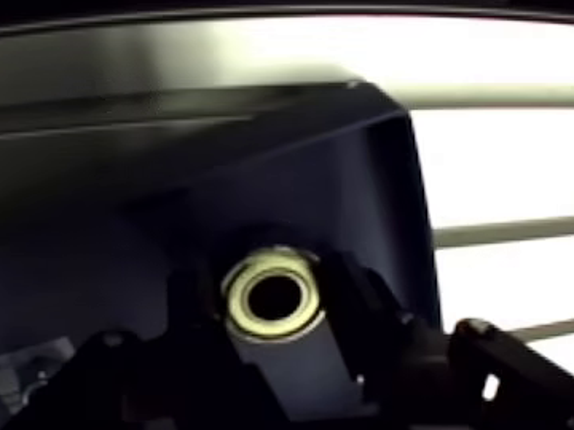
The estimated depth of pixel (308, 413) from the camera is 22.5 cm.
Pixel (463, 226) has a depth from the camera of 21.1 cm.
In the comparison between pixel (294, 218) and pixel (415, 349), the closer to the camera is pixel (415, 349).
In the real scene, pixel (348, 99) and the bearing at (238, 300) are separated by 6.5 cm, point to point.
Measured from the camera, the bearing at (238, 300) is 17.6 cm away.
